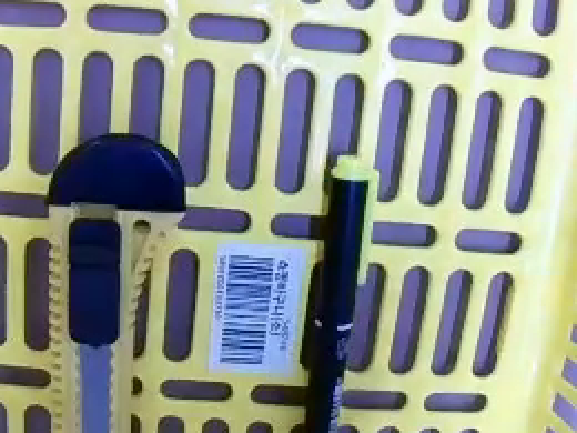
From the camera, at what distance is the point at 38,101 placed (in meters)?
0.210

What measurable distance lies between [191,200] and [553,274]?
0.113 m

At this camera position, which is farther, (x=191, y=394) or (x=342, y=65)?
(x=191, y=394)

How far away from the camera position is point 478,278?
0.783 ft

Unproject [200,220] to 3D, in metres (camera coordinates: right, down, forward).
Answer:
(-0.024, 0.001, 0.224)

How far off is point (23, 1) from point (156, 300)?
92 millimetres

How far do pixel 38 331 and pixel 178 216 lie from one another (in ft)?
0.182

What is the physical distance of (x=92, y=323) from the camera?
21.2 cm

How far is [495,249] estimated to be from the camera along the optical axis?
0.240 m

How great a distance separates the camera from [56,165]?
0.215m

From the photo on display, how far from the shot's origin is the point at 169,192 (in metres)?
0.209

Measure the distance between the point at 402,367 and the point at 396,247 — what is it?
40 mm

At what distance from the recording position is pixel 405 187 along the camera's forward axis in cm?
22.9

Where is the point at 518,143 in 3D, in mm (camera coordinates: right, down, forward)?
(69, -22, 234)

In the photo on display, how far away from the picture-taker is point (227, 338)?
233 mm

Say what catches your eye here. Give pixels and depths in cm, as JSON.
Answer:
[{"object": "pen", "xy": [329, 351], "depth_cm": 22.6}, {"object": "utility knife", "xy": [105, 351], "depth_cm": 21.8}]
